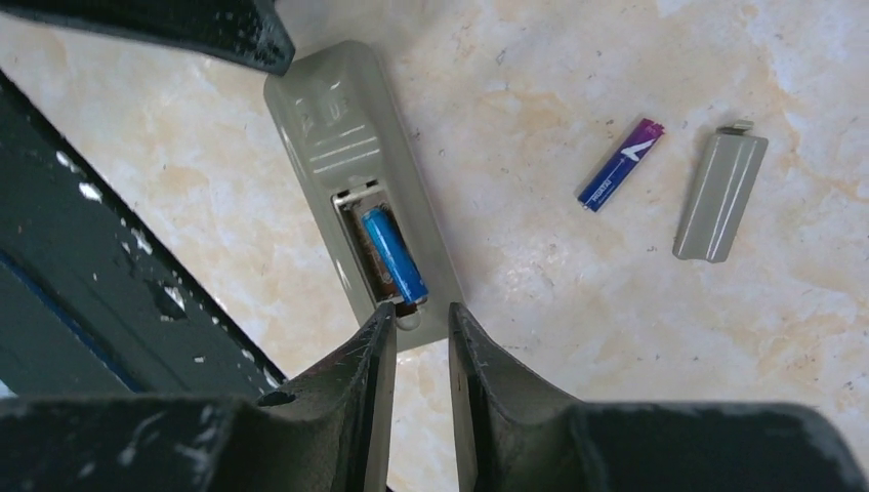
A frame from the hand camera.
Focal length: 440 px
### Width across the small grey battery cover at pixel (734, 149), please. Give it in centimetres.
about 2.3 cm

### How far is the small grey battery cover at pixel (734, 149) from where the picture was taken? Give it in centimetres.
about 18.1 cm

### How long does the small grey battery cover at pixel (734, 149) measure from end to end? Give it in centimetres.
about 6.1 cm

